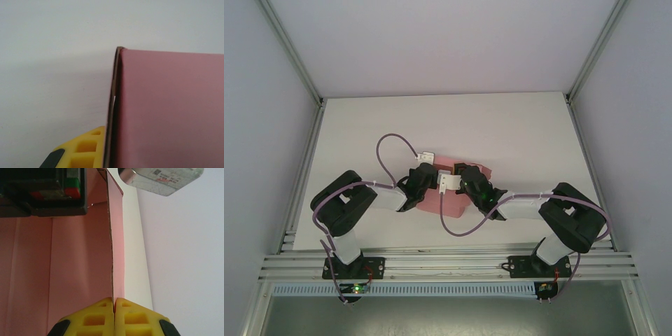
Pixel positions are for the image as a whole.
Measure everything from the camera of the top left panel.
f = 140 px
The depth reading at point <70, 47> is 0.182 m.
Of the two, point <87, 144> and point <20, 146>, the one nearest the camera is point <87, 144>.
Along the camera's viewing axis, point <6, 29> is 0.196 m out.
